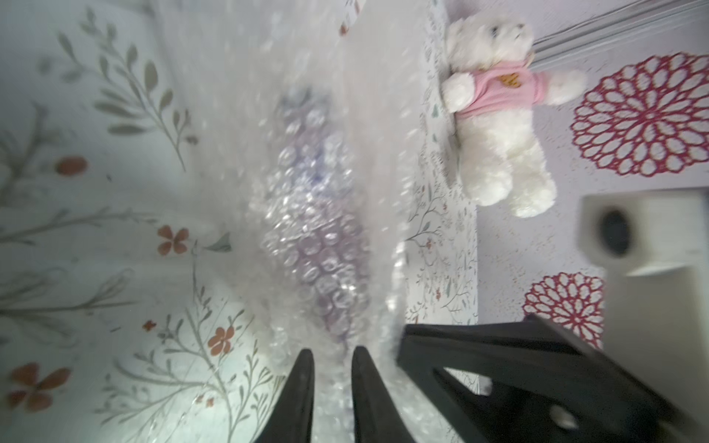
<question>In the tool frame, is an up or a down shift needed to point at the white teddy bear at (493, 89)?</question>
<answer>up</answer>
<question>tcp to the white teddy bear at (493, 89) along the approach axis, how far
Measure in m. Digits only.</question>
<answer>0.355</answer>
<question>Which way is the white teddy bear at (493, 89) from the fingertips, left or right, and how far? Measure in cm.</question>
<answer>right: 23.7</answer>
